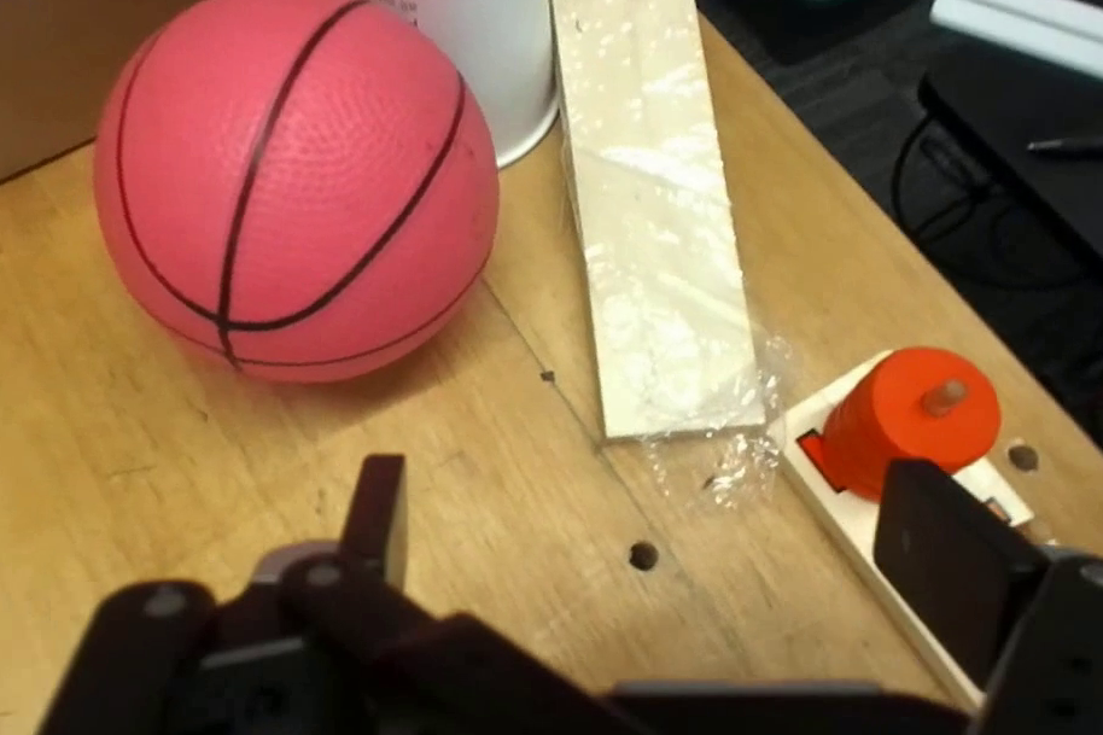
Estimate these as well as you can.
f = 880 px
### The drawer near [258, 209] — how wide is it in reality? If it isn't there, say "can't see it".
can't see it

### Point to a plank, then give the depth in m. If it isn't there, say "can't see it".
[651, 204], 0.313 metres

### Where in the image do you see a red ball, and how far from the camera (in m)? If it isn't there, say "can't see it".
[293, 185], 0.219 metres

